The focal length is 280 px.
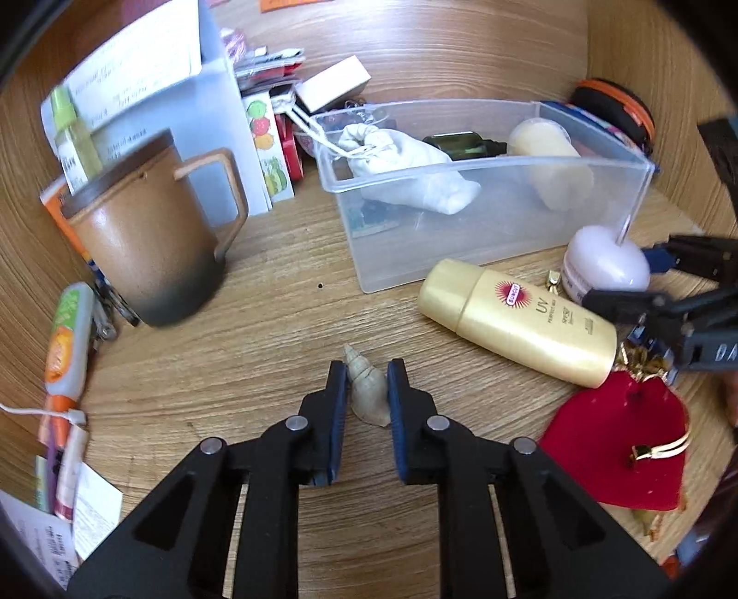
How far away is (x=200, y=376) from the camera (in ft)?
0.46

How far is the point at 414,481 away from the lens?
0.219ft

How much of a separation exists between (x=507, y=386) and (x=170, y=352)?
19.9 centimetres

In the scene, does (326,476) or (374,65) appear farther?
(374,65)

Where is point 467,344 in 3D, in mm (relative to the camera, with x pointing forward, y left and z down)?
(137, -50, 23)

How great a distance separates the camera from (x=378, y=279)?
160 mm

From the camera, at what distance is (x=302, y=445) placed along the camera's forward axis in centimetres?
7.2

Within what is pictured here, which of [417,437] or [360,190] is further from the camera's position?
[360,190]

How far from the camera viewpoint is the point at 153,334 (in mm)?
163

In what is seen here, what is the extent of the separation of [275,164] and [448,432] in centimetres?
24.8

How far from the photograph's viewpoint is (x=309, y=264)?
0.19 metres

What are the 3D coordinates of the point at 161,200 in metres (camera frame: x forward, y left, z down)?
(0.119, 0.114, -0.054)

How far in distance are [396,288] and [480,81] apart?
0.36 m

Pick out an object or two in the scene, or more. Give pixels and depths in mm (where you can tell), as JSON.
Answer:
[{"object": "red pouch", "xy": [618, 447]}, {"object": "pale spiral seashell", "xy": [367, 390], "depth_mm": 116}, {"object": "yellow sunscreen bottle", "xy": [517, 320], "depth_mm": 112}, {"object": "brown lidded mug", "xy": [152, 240], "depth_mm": 124}, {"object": "white file holder", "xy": [217, 92], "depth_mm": 157}]

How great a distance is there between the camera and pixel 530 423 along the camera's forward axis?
0.10 metres

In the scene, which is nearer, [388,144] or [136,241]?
[136,241]

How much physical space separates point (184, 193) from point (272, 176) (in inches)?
4.47

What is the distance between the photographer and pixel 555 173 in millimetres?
121
